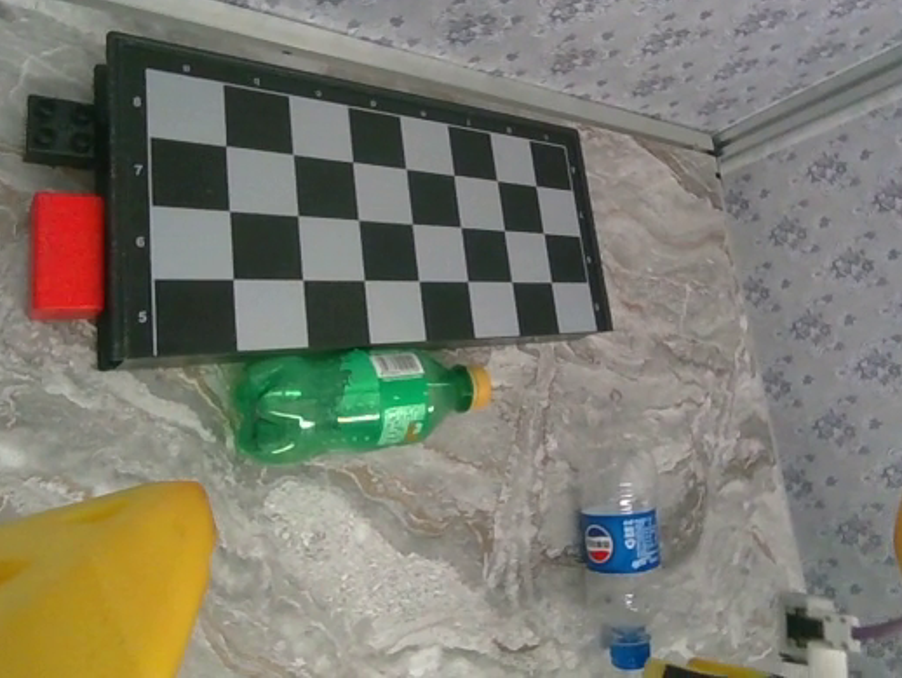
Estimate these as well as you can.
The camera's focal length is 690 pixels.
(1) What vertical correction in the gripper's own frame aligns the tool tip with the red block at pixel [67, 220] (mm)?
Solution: The TCP, moving up or down in the gripper frame to center on the red block at pixel [67, 220], needs to go 56 millimeters down.
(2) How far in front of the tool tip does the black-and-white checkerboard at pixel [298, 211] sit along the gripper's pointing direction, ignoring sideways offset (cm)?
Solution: Approx. 31.4 centimeters.
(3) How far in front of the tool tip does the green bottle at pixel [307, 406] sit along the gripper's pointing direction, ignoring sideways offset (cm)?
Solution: Approx. 23.0 centimeters.
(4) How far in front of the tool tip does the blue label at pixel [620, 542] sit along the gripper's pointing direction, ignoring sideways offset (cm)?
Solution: Approx. 29.3 centimeters.
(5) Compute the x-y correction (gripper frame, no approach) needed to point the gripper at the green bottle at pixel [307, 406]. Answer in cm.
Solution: Move 13.1 centimeters left and 16.0 centimeters down.
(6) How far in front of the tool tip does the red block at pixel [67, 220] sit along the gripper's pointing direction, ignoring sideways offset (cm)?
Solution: Approx. 24.3 centimeters.
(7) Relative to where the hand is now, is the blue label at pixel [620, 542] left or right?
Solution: Right, that's it.
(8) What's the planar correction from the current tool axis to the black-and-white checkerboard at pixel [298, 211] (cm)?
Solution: You'd move 15.2 centimeters left and 7.9 centimeters down.
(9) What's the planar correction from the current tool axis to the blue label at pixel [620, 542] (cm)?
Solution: The gripper should go 5.3 centimeters right and 32.9 centimeters down.
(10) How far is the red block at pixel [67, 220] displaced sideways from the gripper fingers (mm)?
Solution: Roughly 242 millimeters left.
